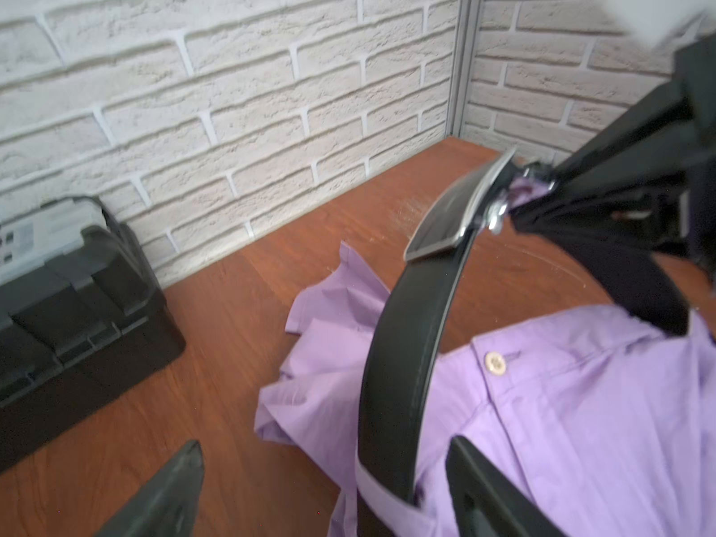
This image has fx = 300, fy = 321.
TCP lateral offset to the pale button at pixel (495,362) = right by 105 mm
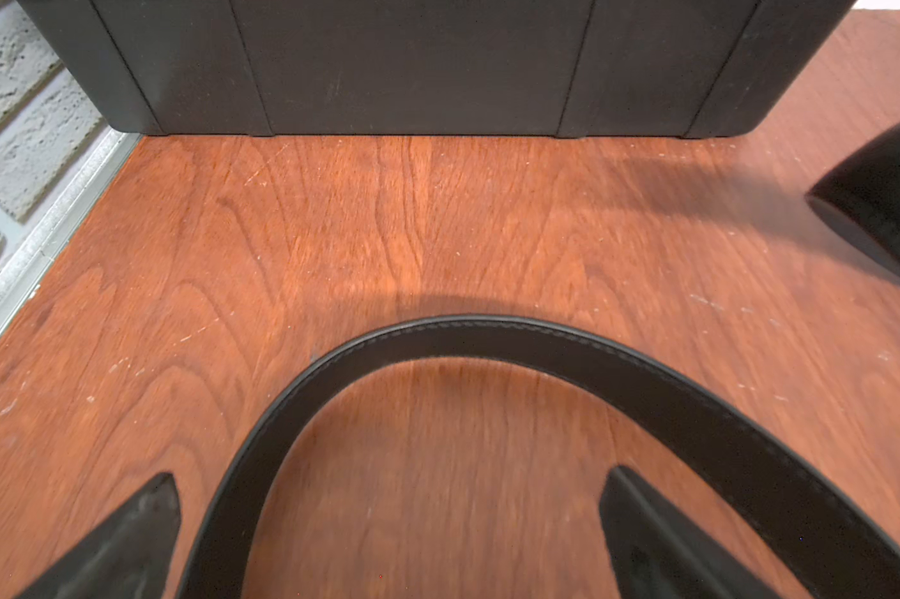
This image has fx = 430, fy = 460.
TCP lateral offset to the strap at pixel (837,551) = right by 123 mm
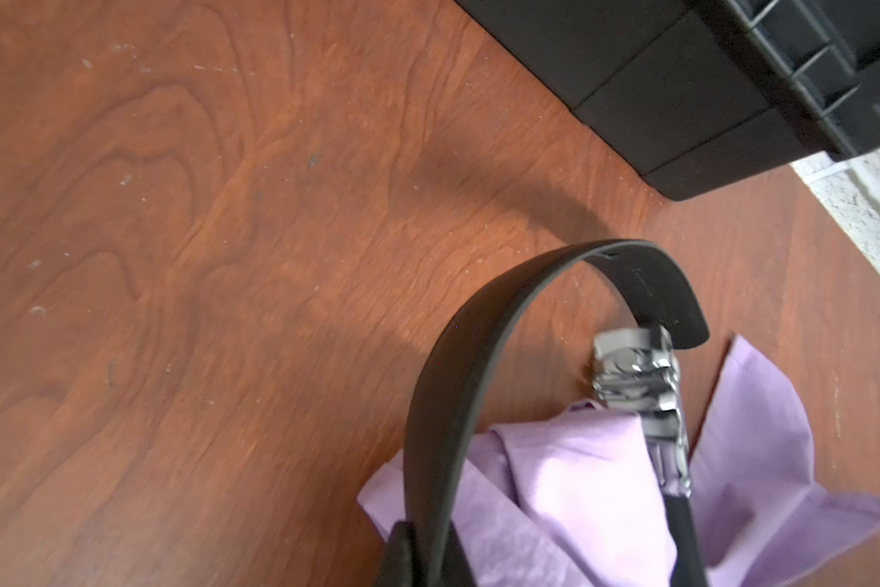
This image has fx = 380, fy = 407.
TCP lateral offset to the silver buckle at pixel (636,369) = right by 124 mm
